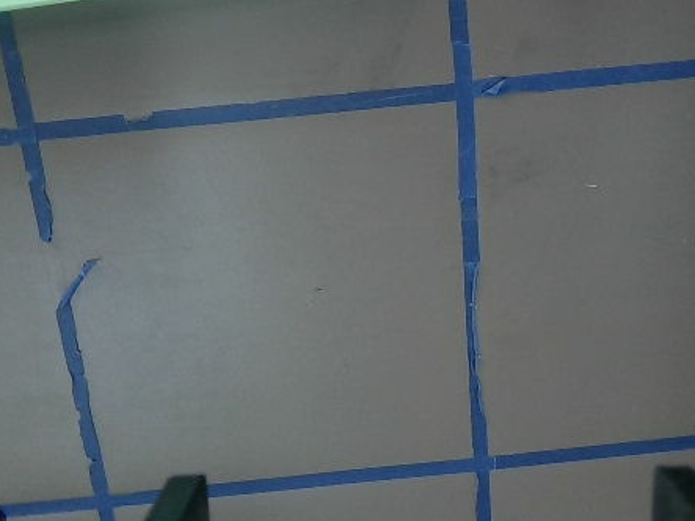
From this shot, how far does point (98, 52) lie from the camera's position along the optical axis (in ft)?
1.293

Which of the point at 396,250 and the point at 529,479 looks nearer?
the point at 396,250

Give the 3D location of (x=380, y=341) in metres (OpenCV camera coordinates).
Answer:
(0.020, 0.050, 0.450)

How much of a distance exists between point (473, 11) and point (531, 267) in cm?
15.4

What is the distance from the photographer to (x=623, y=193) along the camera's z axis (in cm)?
42.4

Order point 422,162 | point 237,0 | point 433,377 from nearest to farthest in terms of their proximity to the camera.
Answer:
1. point 237,0
2. point 422,162
3. point 433,377

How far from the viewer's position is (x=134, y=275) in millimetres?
434

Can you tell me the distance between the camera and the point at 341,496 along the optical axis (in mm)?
484

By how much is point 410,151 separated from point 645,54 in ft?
0.468

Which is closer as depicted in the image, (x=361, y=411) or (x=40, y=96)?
(x=40, y=96)

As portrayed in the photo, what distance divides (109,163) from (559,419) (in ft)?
1.043

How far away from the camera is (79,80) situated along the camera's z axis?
15.69 inches

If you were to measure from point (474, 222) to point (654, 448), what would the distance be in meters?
0.199

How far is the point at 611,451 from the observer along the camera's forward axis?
0.478 m

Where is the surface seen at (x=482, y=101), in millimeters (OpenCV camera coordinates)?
(76, -90, 406)

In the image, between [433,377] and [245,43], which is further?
[433,377]

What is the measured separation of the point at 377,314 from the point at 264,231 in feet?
0.279

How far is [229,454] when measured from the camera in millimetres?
473

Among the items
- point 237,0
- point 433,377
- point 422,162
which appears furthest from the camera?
point 433,377

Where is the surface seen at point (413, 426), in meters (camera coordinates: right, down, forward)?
(0.042, 0.105, 0.469)

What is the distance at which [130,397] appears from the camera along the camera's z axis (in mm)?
459

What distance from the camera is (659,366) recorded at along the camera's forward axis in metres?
0.459
